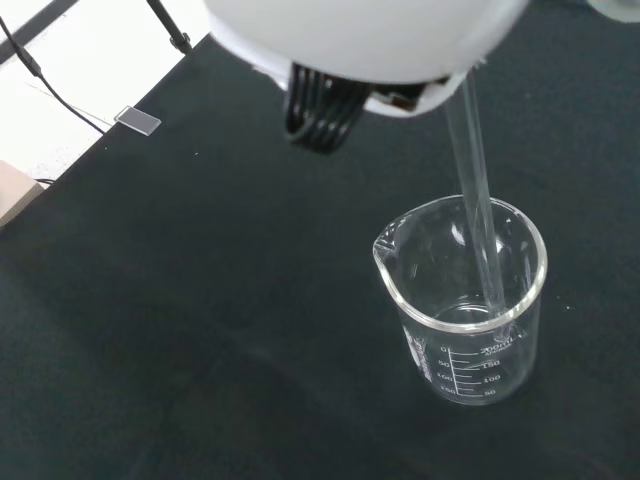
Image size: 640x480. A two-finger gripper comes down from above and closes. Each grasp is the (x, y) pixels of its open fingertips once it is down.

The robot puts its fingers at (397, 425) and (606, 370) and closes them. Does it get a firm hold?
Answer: No

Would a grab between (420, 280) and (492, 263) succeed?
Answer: No

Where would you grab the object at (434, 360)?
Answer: [[364, 299], [564, 281]]

